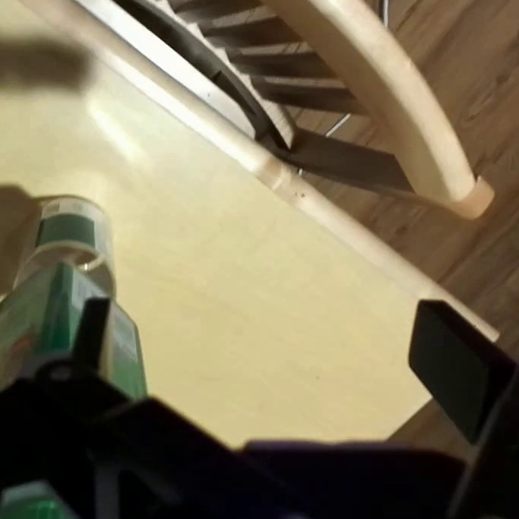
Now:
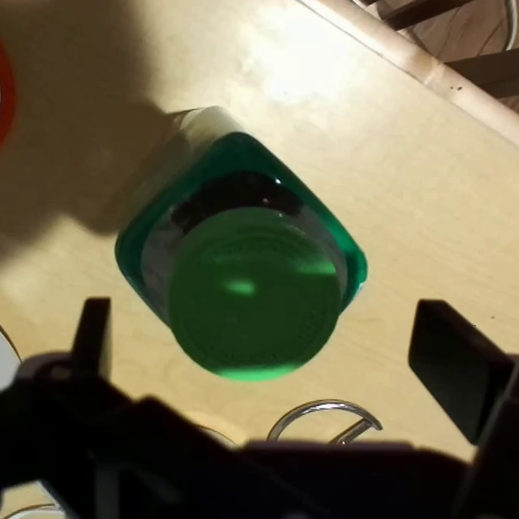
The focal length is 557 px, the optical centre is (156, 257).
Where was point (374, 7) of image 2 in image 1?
[248, 72]
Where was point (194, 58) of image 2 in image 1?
[60, 148]
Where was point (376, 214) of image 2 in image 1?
[225, 294]
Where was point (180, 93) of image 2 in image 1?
[46, 179]
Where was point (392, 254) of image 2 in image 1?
[237, 327]
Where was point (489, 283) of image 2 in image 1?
[316, 351]
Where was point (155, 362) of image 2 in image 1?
hidden
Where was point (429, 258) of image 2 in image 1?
[268, 331]
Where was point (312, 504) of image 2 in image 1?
on the gripper
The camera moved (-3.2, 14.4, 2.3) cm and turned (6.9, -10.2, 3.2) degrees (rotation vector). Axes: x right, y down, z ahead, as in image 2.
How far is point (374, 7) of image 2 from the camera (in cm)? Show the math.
Same point in image 1: (248, 72)
Lens distortion: small
Without the rotation = (248, 72) rotated by (-6.9, 10.2, -3.2) degrees = (340, 130)
Shift in y = 130 - 7 = 123 px
Pixels from centre = 130 - 257 = -127 px
Depth = (focal length · move down - pixels from centre · move ahead) / shift = (557 · 14.4 - (-127) · 2.3) / 123 = (8020.8 - (-292.1)) / 123 = 8312.9 / 123 = 67.6 cm
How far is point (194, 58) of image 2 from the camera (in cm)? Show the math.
Same point in image 1: (60, 148)
Lens distortion: small
Without the rotation = (60, 148) rotated by (-6.9, 10.2, -3.2) degrees = (157, 220)
Shift in y = 220 - 58 = 162 px
Pixels from centre = 220 - 257 = -37 px
Depth = (focal length · move down - pixels from centre · move ahead) / shift = (557 · 14.4 - (-37) · 2.3) / 162 = (8020.8 - (-85.1)) / 162 = 8105.9 / 162 = 50.0 cm
